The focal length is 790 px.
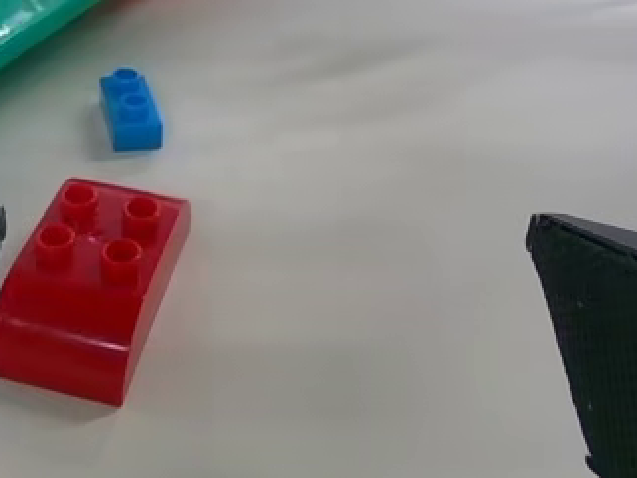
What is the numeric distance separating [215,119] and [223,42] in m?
0.06

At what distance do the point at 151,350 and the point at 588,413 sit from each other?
0.374 ft

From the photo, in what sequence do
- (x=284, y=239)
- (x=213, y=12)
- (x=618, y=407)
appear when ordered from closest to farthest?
(x=618, y=407)
(x=284, y=239)
(x=213, y=12)

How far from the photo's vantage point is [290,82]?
285mm

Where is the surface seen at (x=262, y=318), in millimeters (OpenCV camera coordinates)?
(-14, 20, 197)

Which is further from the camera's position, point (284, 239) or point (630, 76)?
point (630, 76)

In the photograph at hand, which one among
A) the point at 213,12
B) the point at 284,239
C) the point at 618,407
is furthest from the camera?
the point at 213,12

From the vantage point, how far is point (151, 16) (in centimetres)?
31.0

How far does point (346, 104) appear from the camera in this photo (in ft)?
0.92

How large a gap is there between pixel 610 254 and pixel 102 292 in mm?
111

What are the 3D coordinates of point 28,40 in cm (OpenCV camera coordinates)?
(-9.1, -6.2, 23.2)

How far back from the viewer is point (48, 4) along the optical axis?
0.790 ft

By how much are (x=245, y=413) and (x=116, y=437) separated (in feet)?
0.10

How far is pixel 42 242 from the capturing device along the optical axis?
17.2cm

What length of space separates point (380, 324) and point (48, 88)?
0.14 m

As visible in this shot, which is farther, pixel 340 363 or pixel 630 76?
pixel 630 76

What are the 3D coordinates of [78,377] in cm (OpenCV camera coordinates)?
(-5.2, 3.0, 16.7)

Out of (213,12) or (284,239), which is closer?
(284,239)

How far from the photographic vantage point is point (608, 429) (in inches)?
3.50

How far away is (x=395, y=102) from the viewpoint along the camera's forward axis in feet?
0.93

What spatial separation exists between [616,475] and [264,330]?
11.6 centimetres

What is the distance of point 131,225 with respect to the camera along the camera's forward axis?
18.2 centimetres

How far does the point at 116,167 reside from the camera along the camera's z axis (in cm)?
23.3
